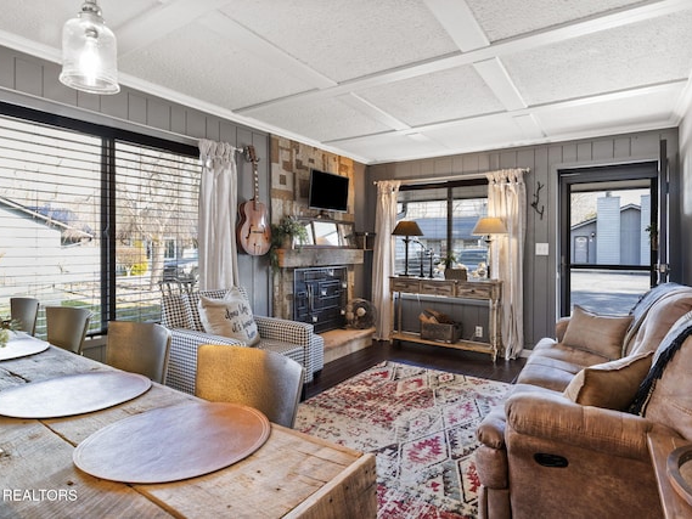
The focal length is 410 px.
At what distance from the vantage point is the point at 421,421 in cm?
284

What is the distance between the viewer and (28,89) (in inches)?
100

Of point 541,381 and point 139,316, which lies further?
point 139,316

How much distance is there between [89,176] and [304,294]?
2.35m

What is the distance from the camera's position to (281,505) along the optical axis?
775 millimetres

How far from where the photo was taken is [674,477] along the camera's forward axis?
102 centimetres

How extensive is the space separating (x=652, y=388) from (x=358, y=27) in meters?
2.17

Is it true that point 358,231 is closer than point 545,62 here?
No

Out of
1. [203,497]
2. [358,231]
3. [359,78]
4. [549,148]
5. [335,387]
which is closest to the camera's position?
[203,497]

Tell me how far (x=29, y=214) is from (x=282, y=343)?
75.3 inches

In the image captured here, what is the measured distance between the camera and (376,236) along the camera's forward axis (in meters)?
5.54

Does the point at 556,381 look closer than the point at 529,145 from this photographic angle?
Yes

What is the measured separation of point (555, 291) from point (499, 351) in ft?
3.00

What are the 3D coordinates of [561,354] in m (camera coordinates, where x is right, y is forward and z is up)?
(1.52, 2.82, -0.67)

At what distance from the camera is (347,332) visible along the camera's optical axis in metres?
4.88

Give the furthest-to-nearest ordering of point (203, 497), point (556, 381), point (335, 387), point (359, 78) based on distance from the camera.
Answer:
point (335, 387)
point (359, 78)
point (556, 381)
point (203, 497)

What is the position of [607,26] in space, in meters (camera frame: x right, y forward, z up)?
(1.38, 2.11, 1.23)

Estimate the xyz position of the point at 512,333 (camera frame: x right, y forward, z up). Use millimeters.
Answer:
(1879, 4519, -835)

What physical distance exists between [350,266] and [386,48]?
10.9ft

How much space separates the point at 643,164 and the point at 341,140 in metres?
3.13

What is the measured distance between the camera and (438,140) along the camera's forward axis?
14.7ft

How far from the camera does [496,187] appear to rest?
4655mm

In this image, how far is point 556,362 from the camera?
104 inches
